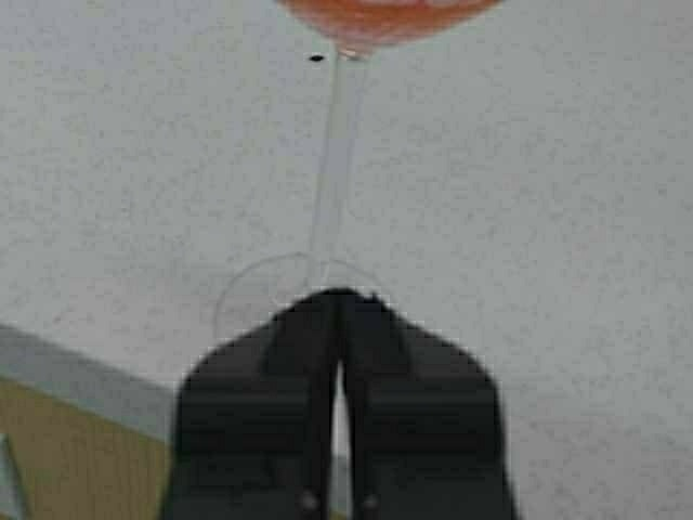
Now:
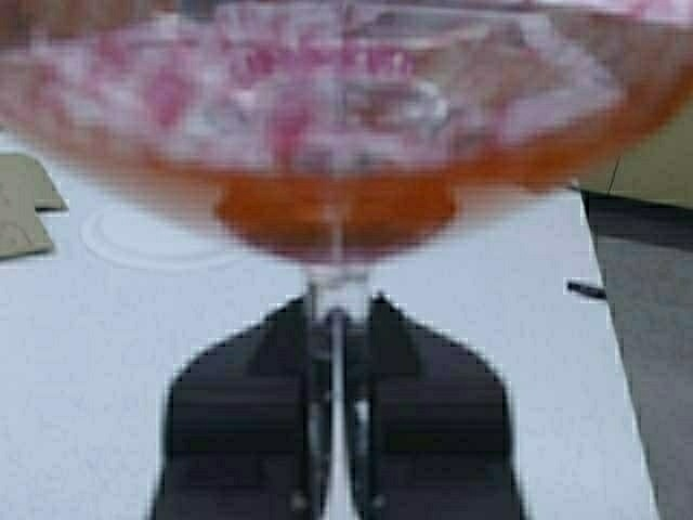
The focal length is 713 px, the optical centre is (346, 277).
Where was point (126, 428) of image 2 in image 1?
out of view
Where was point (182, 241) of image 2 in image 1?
out of view
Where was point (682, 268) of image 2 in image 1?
out of view
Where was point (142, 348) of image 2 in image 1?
out of view
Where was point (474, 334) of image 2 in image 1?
out of view
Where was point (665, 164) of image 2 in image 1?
out of view
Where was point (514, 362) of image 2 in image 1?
out of view
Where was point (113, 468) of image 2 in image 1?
out of view
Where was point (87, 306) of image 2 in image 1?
out of view
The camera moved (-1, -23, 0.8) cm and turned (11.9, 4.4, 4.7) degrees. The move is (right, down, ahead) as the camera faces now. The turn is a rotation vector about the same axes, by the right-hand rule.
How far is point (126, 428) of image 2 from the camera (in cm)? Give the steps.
Same point in image 1: out of view, so can't triangulate
Depth ~ 54.1 cm
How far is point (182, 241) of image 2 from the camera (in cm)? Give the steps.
Same point in image 1: out of view, so can't triangulate
Depth ~ 81.9 cm
